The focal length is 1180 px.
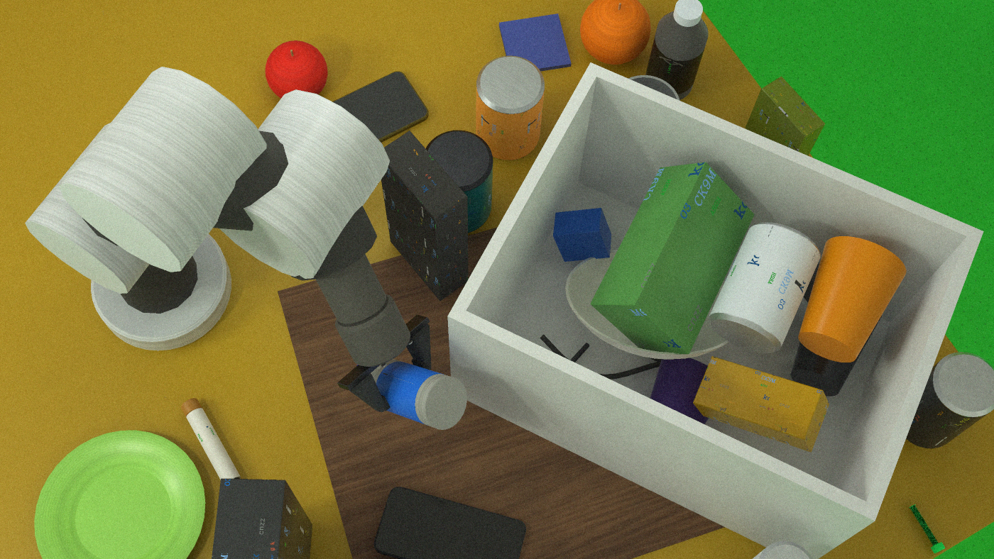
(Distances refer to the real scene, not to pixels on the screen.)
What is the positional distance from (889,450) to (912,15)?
5.712 ft

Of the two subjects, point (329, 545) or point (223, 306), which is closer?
point (329, 545)

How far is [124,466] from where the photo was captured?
3.942ft

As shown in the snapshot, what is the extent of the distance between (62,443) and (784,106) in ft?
2.786

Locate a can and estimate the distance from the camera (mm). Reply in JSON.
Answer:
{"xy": [510, 106], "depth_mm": 1258}

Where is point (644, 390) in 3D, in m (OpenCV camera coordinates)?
(0.156, 0.118, 1.244)

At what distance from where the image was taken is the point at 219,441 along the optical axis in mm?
1205

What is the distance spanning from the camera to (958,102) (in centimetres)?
240.9

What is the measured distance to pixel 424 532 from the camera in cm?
117.5

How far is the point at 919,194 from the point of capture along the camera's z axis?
2.323 m

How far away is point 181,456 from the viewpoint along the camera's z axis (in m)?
1.197

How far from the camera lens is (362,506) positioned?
3.914 ft

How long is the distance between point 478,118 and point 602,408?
0.409 metres

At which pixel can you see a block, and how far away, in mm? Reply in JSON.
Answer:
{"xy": [582, 234], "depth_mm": 1239}

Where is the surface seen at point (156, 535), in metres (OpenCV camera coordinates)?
(-0.340, 0.256, 1.175)

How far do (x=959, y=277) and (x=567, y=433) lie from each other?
1.300 feet

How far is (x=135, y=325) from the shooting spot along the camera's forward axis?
4.038 ft

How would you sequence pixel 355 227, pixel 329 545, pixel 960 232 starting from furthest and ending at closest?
pixel 329 545, pixel 960 232, pixel 355 227

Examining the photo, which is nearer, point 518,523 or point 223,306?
point 518,523
